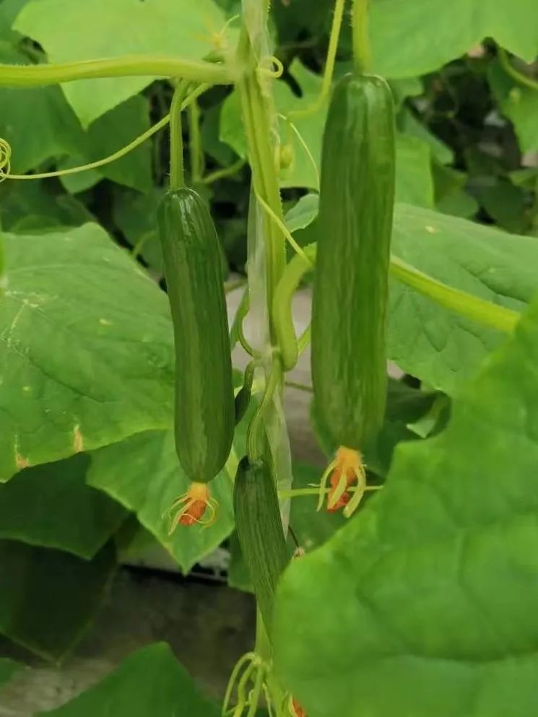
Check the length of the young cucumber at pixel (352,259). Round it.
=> 15 cm
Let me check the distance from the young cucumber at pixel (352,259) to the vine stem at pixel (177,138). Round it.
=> 11 cm
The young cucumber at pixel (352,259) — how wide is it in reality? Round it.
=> 3 cm
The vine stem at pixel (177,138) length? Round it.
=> 5 cm
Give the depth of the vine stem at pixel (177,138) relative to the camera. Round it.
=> 63 cm
